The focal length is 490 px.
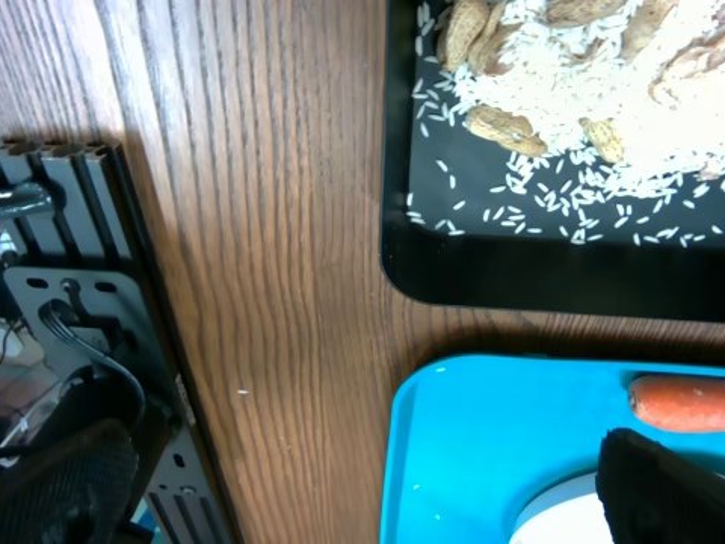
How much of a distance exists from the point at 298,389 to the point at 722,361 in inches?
9.51

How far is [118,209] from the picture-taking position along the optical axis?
0.222 meters

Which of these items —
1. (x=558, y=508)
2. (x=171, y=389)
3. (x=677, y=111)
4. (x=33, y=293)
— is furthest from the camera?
(x=558, y=508)

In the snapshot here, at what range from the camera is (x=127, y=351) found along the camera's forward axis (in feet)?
0.877

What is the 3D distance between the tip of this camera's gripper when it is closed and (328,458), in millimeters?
278

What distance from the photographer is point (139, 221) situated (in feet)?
0.786

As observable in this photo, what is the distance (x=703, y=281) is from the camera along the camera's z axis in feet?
0.684

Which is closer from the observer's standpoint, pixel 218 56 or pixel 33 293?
pixel 218 56

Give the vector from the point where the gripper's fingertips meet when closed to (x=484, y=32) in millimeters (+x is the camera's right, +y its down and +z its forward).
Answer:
(42, -116, 73)

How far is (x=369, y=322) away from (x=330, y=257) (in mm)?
47

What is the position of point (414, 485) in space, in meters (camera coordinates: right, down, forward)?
(0.038, 0.155, 0.354)

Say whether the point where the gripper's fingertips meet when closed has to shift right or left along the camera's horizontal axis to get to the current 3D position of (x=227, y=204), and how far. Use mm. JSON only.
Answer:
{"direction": "left", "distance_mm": 64}

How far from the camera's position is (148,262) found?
0.243 m

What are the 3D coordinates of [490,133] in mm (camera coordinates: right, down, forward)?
(48, -52, 186)

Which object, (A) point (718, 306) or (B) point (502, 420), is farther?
(B) point (502, 420)

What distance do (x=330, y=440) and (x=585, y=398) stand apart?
16.8cm

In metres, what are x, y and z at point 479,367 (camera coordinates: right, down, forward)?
(0.066, 0.054, 0.278)

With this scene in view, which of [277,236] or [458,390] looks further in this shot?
[458,390]

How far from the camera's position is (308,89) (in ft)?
0.650

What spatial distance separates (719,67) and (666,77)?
0.018 metres

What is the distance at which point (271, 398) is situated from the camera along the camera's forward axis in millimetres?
318

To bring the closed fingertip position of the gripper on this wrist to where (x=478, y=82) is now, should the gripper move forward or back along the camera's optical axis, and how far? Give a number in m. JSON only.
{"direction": "forward", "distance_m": 0.090}

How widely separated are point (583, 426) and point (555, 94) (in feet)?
0.694

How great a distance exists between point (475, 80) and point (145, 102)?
5.37 inches

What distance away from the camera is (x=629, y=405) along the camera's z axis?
284mm

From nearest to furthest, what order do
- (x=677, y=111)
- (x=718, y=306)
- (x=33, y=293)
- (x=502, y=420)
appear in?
(x=677, y=111) < (x=718, y=306) < (x=33, y=293) < (x=502, y=420)

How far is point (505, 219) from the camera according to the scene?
0.220 metres
